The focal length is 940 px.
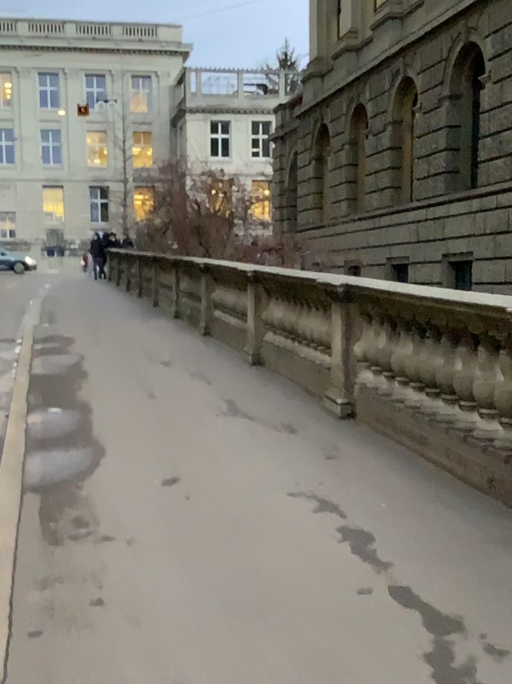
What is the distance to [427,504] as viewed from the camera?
197 inches

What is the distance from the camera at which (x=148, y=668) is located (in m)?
3.24

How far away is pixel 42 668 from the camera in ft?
10.7

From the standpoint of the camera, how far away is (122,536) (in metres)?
4.65

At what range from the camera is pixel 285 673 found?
10.5 ft

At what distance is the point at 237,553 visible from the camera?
437 cm

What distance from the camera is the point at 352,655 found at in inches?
130
